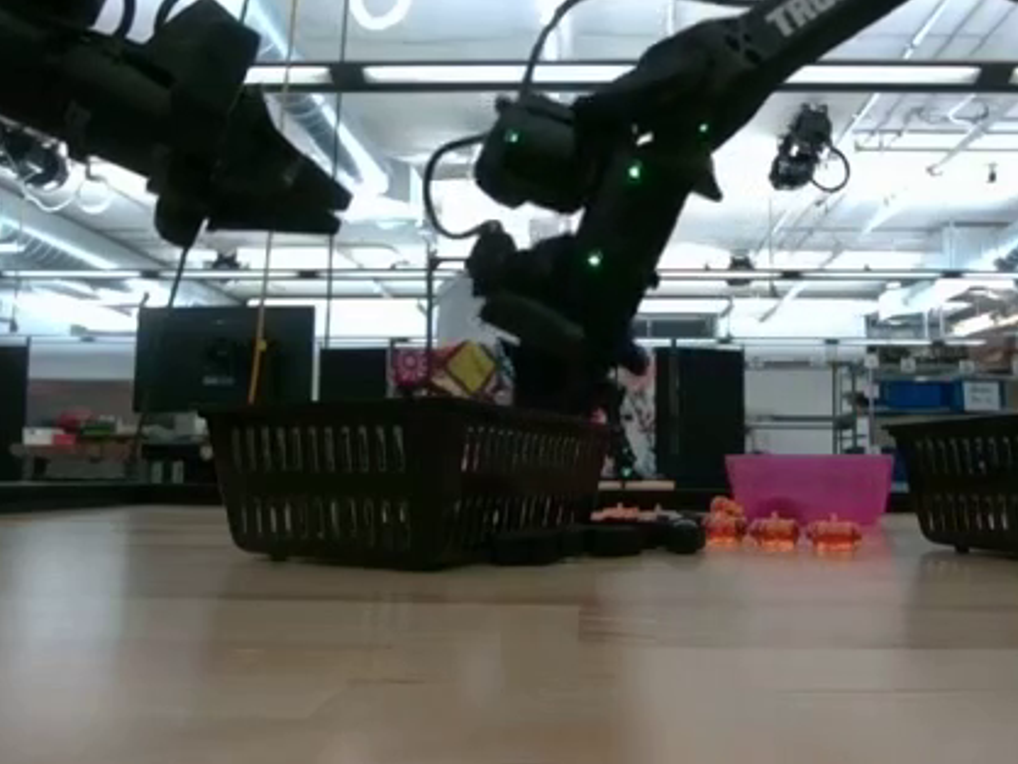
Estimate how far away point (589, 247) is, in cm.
49.0
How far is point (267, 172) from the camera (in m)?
0.446
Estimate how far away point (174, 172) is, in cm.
47.1
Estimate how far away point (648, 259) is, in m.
0.498
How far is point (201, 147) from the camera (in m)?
0.401
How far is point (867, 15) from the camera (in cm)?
48.7
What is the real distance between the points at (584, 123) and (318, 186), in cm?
16.8
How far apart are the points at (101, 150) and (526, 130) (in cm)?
24.0
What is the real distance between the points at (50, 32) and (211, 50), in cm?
10.1
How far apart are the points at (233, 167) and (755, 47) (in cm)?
30.9
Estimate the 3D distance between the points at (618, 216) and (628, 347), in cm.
11.1
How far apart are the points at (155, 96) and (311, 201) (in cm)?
9.4
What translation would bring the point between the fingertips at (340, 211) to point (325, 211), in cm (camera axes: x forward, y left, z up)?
1.1, 1.3, 0.2
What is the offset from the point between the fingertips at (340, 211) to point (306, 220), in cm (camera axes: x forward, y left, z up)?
0.4, 2.3, -0.5
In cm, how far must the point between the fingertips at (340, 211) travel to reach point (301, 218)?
2.6
